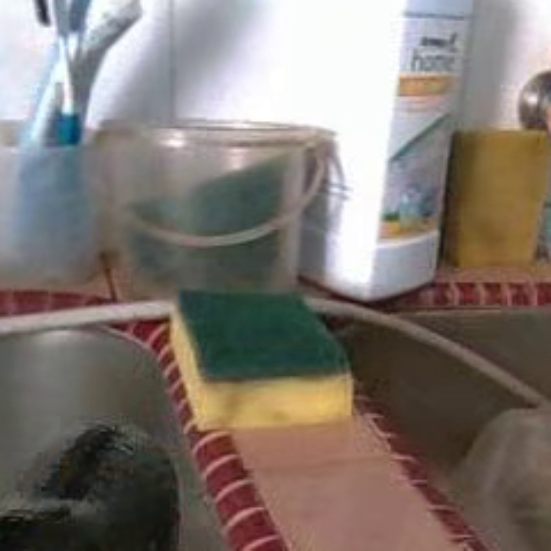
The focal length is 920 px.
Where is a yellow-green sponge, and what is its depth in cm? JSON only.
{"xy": [260, 363], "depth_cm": 39.8}
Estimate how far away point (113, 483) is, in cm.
8.7
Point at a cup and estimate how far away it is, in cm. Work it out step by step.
Pixel: (30, 196)
Edge pixels: (6, 122), (6, 283)
Size in the image = 283 − 122 = 161 px
Real size ≈ 8.7 cm
Distance from the camera = focal length × real size ÷ size in the image = 920 × 8.7 ÷ 161 = 49.7 cm
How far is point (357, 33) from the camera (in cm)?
48.3
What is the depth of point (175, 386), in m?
0.422
